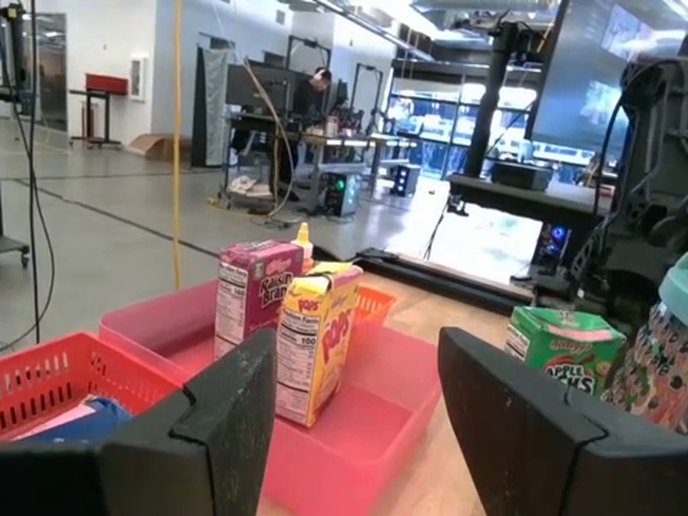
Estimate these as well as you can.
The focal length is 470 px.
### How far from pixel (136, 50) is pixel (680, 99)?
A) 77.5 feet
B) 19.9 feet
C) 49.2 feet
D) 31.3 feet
B)

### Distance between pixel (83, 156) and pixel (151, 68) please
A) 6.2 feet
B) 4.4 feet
B)

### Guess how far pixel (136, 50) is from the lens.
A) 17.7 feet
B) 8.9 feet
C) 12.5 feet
A)

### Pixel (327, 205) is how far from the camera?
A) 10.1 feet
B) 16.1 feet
B)

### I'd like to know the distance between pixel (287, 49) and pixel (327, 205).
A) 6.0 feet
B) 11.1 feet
A)

